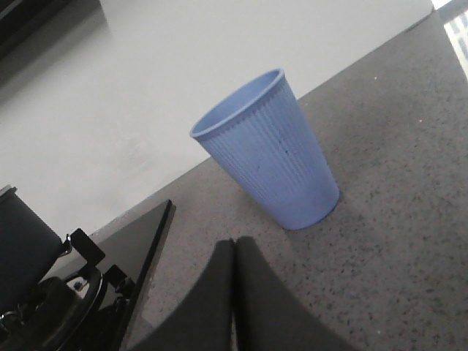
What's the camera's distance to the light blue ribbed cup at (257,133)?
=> Approximately 23.2 centimeters.
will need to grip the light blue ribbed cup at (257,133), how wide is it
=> Close to 6.4 centimeters.
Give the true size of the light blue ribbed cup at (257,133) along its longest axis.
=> I make the light blue ribbed cup at (257,133) about 12.3 centimeters.
